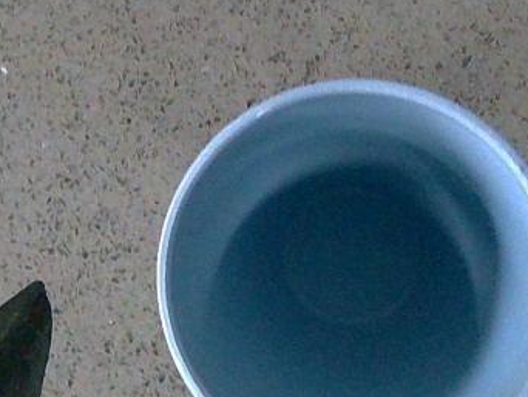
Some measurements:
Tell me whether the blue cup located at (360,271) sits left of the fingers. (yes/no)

no

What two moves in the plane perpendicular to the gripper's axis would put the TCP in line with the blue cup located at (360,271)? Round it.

right by 3 centimeters, down by 7 centimeters

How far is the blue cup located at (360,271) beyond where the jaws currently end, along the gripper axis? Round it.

9 centimeters

